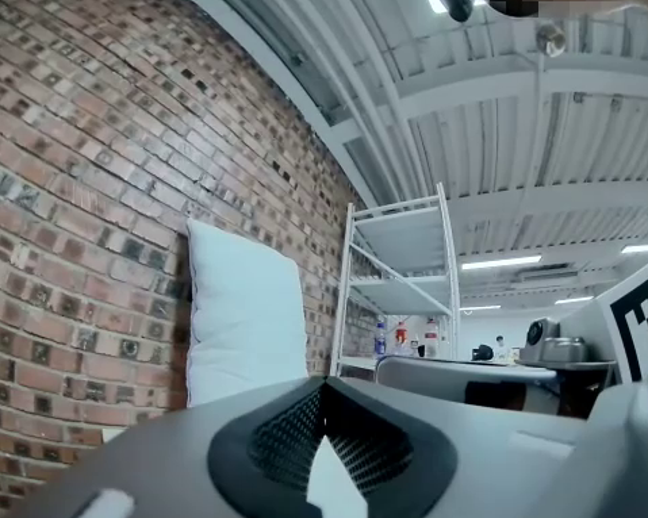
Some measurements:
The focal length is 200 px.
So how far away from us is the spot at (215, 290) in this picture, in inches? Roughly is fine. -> 17 inches
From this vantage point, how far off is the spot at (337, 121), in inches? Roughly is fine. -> 60 inches
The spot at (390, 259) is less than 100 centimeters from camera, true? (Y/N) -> N
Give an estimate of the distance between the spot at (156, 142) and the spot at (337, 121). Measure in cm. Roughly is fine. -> 145 centimeters
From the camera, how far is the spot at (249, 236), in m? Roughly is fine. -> 0.74 meters
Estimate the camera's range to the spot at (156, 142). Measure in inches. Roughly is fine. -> 19 inches
